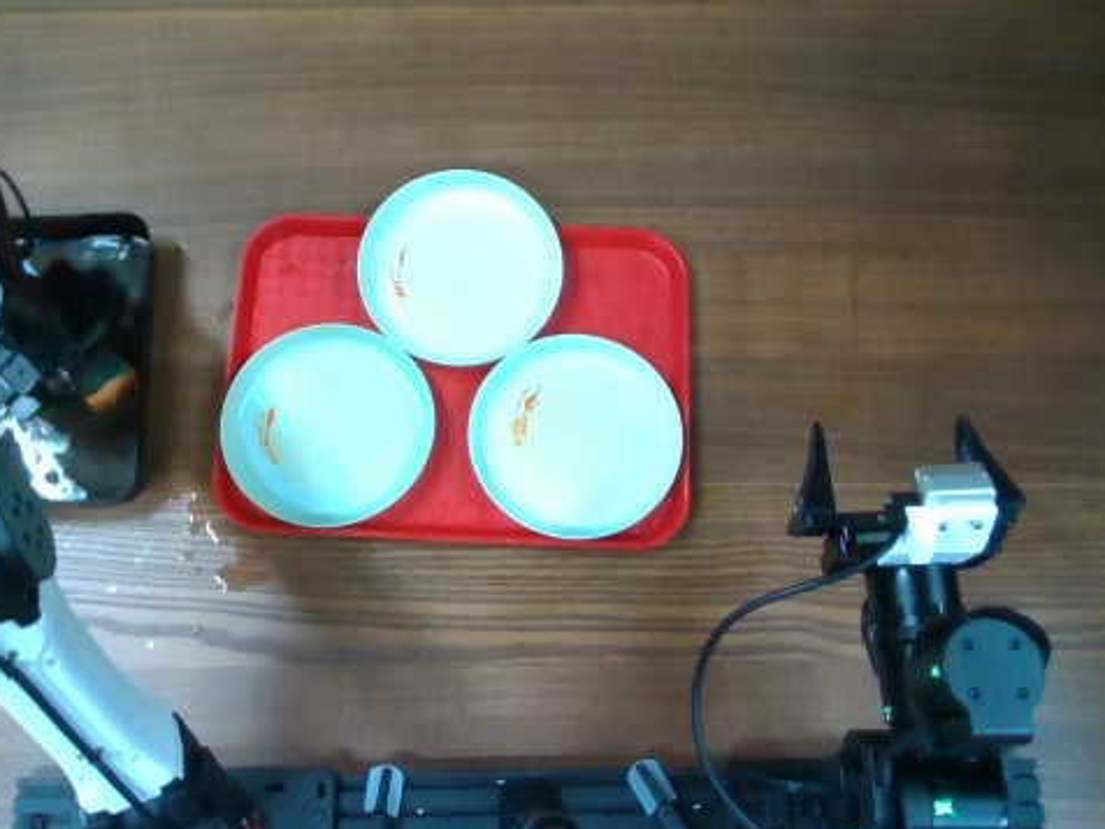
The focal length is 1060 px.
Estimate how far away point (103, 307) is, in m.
0.847
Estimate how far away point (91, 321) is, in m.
0.846
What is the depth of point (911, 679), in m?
0.637
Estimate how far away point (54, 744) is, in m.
0.609
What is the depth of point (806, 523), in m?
0.700
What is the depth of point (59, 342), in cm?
82.3
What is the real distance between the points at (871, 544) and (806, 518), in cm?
4.3
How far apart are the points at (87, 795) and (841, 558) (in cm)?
50.2
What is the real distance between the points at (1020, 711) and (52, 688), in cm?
52.9
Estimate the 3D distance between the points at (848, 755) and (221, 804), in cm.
42.1
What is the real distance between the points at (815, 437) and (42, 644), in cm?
50.6
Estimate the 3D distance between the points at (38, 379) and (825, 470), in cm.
60.0
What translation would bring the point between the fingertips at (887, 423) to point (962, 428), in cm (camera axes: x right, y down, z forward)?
4.6, 0.3, -1.5
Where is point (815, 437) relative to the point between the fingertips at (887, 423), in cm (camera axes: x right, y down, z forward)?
-5.4, 1.0, -1.1
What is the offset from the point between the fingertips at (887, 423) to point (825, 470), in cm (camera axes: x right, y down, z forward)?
-5.4, 3.1, -3.1
